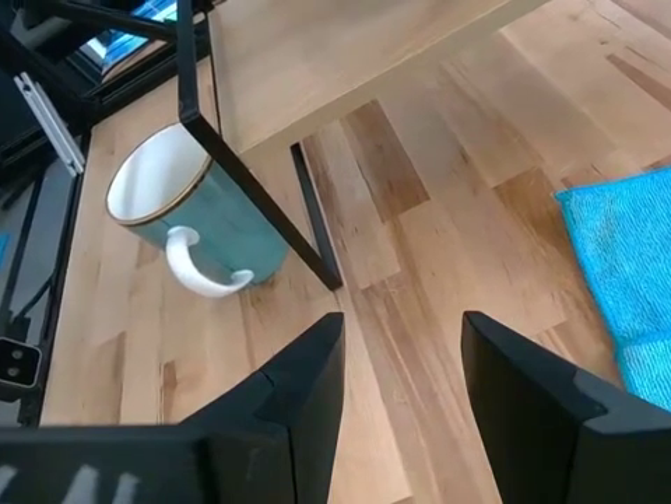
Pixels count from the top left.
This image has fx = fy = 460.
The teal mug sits 23.6 cm from the gripper's fingertips.
